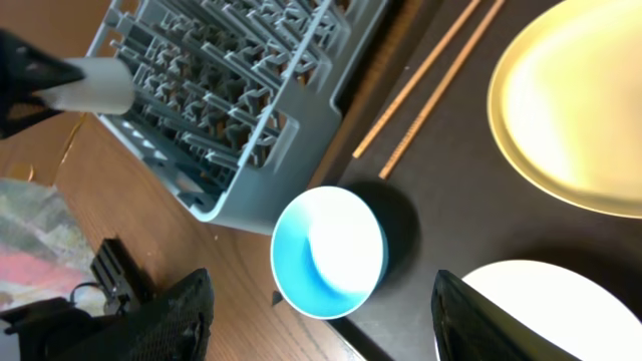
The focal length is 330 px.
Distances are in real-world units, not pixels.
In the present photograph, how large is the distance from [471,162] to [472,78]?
83 mm

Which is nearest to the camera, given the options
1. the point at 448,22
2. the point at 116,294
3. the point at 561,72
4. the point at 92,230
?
the point at 561,72

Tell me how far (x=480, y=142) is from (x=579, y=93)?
0.263 ft

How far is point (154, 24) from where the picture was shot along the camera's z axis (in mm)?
609

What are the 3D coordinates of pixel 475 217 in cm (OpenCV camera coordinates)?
(13.7, 3.3, 28.0)

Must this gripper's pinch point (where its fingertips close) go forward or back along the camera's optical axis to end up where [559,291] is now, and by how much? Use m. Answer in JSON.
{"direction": "forward", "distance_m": 0.128}

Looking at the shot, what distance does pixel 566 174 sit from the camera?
25.2 cm

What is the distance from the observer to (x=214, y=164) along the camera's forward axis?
451mm

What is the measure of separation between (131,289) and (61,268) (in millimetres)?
611

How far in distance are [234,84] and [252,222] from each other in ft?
0.732

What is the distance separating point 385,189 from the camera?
1.078ft

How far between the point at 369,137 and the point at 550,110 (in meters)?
0.159

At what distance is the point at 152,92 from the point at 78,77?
0.228 m

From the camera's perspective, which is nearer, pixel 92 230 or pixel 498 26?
pixel 498 26

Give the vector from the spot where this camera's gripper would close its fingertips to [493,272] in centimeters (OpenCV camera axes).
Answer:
(12.6, 3.2, 13.8)

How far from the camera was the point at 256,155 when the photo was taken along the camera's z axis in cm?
32.0

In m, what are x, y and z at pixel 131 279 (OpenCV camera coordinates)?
(-0.289, 0.156, 0.502)

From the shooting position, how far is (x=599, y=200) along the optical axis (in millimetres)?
236

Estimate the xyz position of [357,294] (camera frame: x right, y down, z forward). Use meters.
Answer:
(0.038, 0.111, 0.312)

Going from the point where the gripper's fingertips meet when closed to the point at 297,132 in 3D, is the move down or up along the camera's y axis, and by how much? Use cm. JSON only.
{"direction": "up", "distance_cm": 8.2}

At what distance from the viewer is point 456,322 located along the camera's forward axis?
0.256 feet

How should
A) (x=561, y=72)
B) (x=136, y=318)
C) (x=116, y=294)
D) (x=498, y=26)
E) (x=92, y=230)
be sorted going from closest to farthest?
1. (x=136, y=318)
2. (x=561, y=72)
3. (x=498, y=26)
4. (x=116, y=294)
5. (x=92, y=230)

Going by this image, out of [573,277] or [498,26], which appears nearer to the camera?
[573,277]

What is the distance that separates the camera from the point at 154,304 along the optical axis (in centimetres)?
7.0

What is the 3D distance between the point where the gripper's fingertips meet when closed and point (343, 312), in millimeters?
205

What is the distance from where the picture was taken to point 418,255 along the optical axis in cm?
29.9
